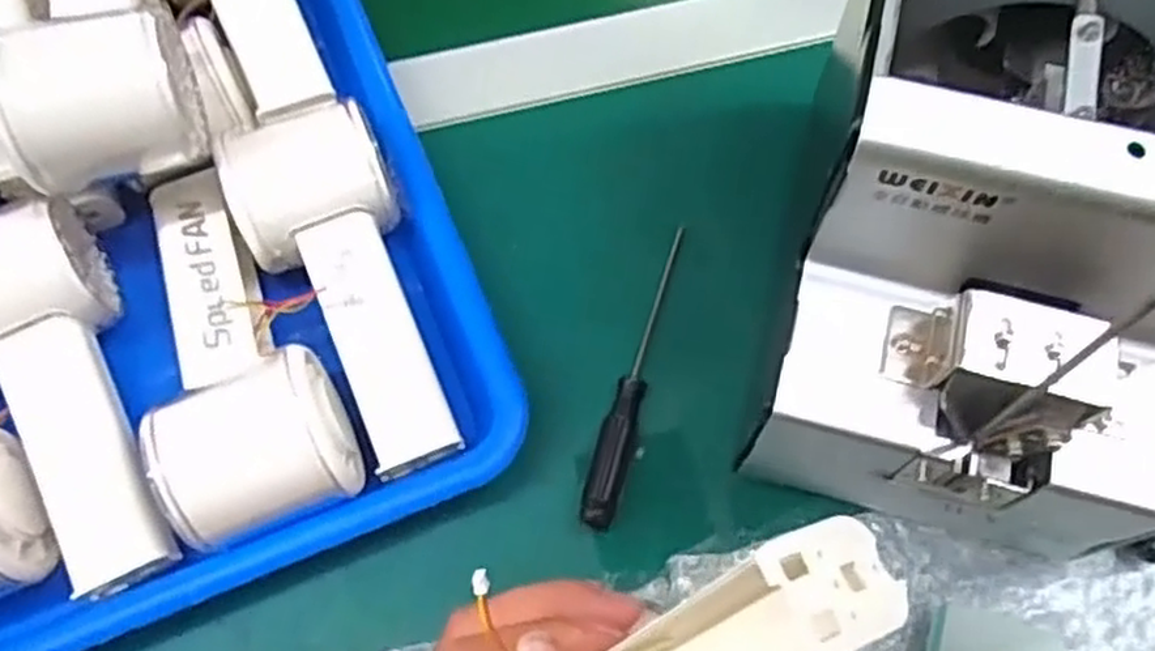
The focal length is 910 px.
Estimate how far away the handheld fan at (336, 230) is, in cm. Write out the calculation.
Opposite edges: (278, 116), (430, 461)
Real span across the line of sight: about 14.2 cm
Span in the image = sqrt((430 - 278)^2 + (461 - 116)^2) = 377 px
Depth = focal length * real span / span in the image = 910 * 14.2 / 377 = 34.3 cm
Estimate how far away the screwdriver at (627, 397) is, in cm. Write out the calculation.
Opposite edges: (682, 226), (592, 529)
Real span across the line of sight: about 12.8 cm
Span in the image = sqrt((682 - 592)^2 + (529 - 226)^2) = 316 px
Depth = focal length * real span / span in the image = 910 * 12.8 / 316 = 36.9 cm
